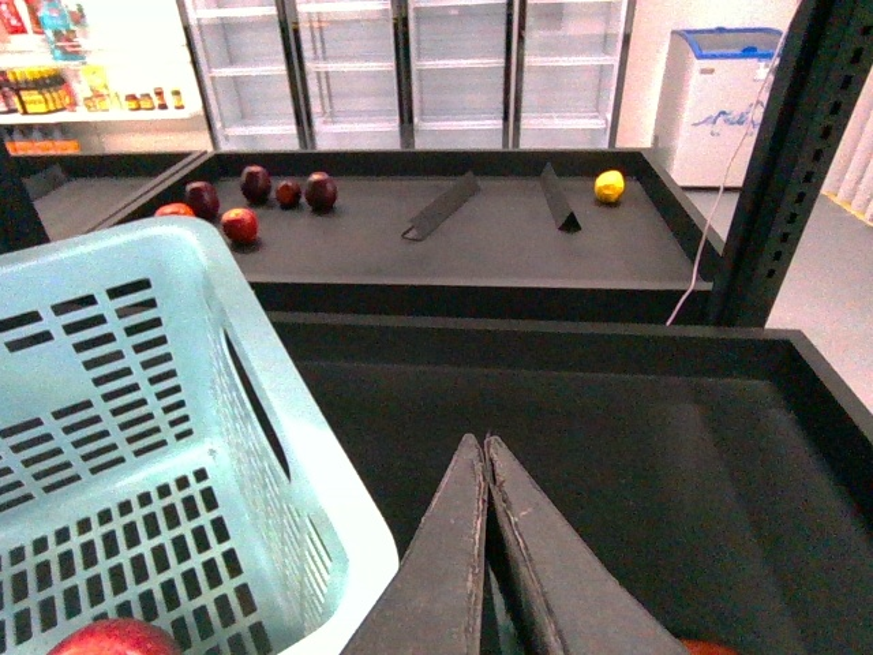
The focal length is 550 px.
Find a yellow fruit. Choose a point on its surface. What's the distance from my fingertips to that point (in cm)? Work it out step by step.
Where the fingertips would meet: at (479, 456), depth: about 10.0 cm
Yellow fruit: at (607, 184), depth: about 123.3 cm
Forward = object depth - fingertip depth = 123.3 - 10.0 = 113.3 cm
Right of the fingertips: about 38.1 cm
Down from the fingertips: about -36.3 cm
Straight-line distance = sqrt(forward^2 + right^2 + down^2) = sqrt(113.3^2 + 38.1^2 + (-36.3)^2) = 124.9 cm
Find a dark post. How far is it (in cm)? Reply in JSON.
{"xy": [800, 163], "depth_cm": 61.2}
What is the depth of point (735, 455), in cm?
63.1
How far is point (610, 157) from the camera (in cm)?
137.2
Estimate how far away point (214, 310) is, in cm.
30.8
